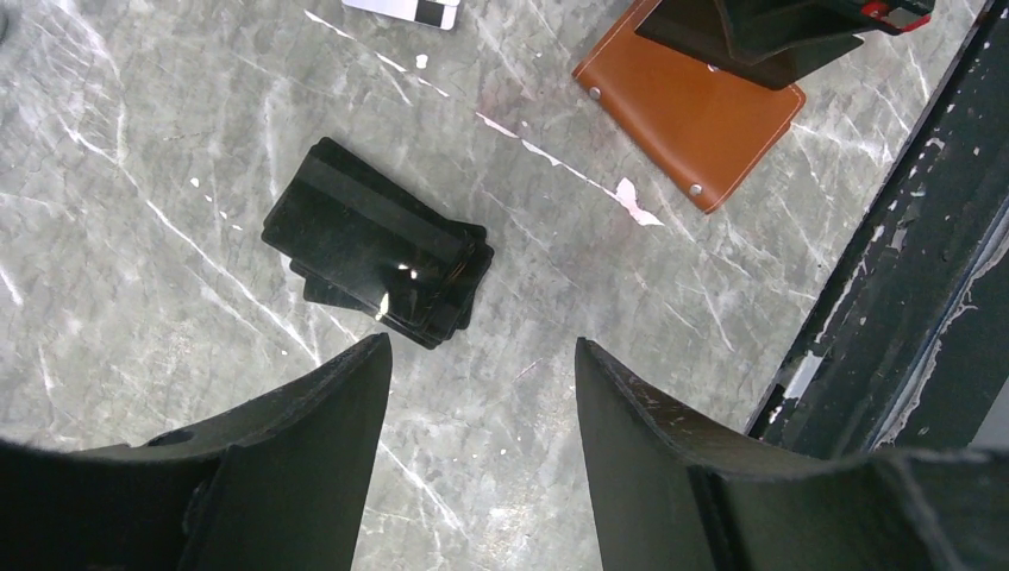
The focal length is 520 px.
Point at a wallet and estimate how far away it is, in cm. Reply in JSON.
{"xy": [706, 121], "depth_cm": 26.6}
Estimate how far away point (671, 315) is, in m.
0.284
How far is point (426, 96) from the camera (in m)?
0.262
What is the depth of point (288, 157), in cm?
25.7
